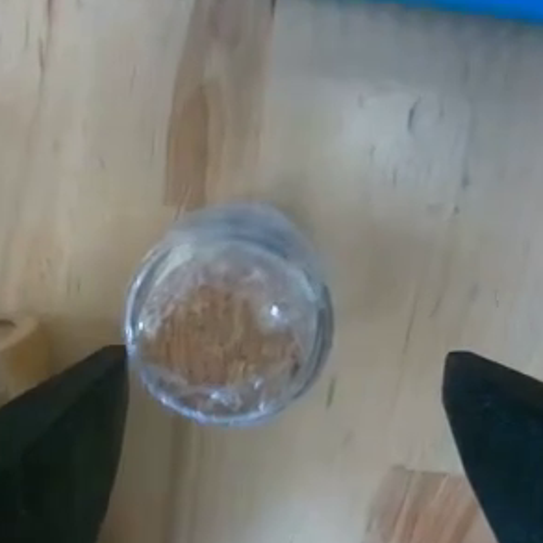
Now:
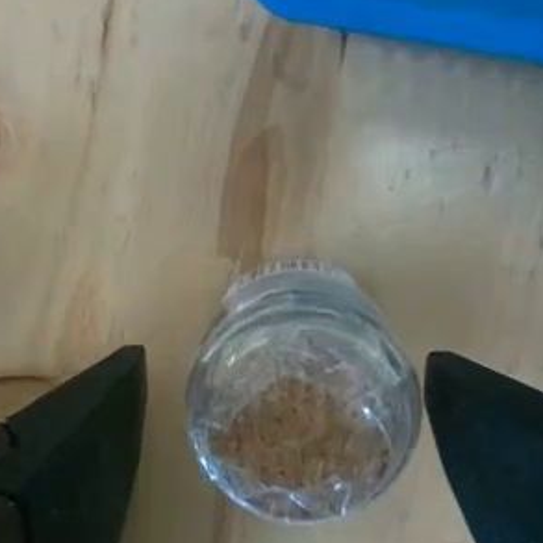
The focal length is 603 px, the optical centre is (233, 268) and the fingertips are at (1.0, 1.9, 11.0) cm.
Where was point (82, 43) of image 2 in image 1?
[29, 6]
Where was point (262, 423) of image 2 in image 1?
[187, 331]
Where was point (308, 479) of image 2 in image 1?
[230, 379]
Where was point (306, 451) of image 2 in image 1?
[228, 355]
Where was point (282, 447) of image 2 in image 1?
[206, 352]
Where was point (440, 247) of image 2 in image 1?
[370, 189]
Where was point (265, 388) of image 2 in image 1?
[189, 299]
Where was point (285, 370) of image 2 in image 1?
[207, 285]
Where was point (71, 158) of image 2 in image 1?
[24, 116]
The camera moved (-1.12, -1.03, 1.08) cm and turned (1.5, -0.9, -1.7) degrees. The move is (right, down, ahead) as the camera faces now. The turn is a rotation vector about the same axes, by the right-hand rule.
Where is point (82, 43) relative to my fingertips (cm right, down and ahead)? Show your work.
Same point in image 1: (29, 6)
Lens distortion: small
With the camera's turn undone = (29, 6) rotated by (-1.5, 0.9, 1.7) degrees = (49, 20)
Disparity in x = 49 - 82 = -33 px
Pixels from centre = 49 - 233 = -184 px
Depth = (focal length * move right - pixels from centre * move ahead) / disparity = (603 * (-1.12) - (-184) * 1.08) / (-33) = (-675.36 - (-198.72)) / (-33) = -476.64 / (-33) = 14.4 cm
Right of the camera = (x - centre x) * depth / focal length = (82 - 233) * 14.4 / 603 = -3.6 cm
Down from the camera = (y - centre y) * depth / focal length = (43 - 268) * 14.4 / 603 = -5.4 cm
Offset = (right, down, depth) - fingertips = (-3.6, -5.4, 14.4) - (1.0, 1.9, 11.0) = (-4.6, -7.3, 3.4) cm
Between the fingers? no
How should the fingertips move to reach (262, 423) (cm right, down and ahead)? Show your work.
Same point in image 1: (187, 331)
Lens distortion: small
With the camera's turn undone = (187, 331) rotated by (-1.5, 0.9, 1.7) degrees = (194, 346)
Disparity in y = 346 - 423 = -77 px
Pixels from centre = 346 - 268 = 78 px
Depth = (focal length * move down - pixels from centre * move ahead) / disparity = (603 * (-1.03) - 78 * 1.08) / (-77) = (-621.09 - 84.24) / (-77) = -705.33 / (-77) = 9.2 cm
Right of the camera = (x - centre x) * depth / focal length = (262 - 233) * 9.2 / 603 = 0.4 cm
Down from the camera = (y - centre y) * depth / focal length = (423 - 268) * 9.2 / 603 = 2.4 cm
Offset = (right, down, depth) - fingertips = (0.4, 2.4, 9.2) - (1.0, 1.9, 11.0) = (-0.6, 0.5, -1.8) cm
Between the fingers? yes
